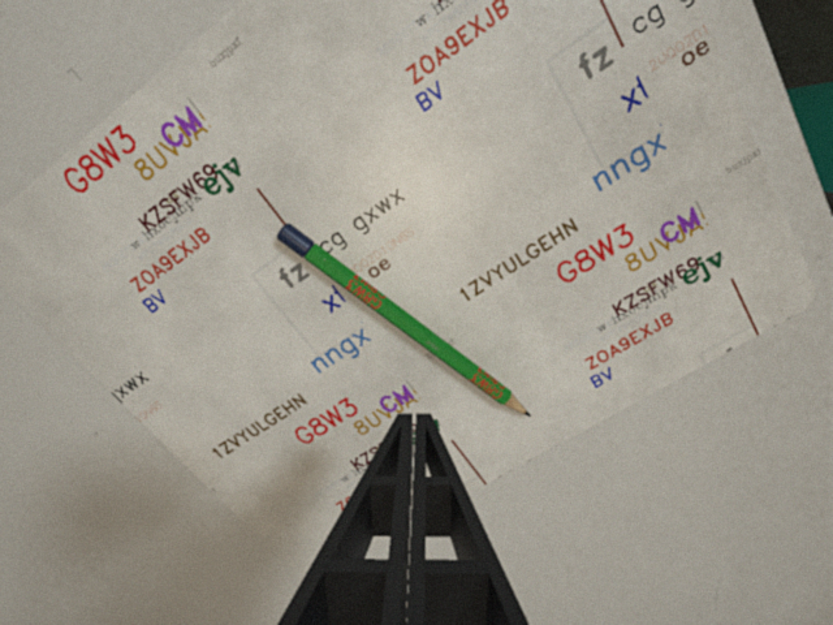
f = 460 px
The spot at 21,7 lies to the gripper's left.
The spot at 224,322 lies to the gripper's left.
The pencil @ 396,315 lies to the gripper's left.
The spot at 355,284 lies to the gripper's left.
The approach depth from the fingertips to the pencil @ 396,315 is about 3 inches.
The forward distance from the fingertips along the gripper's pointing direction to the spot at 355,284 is 3 inches.
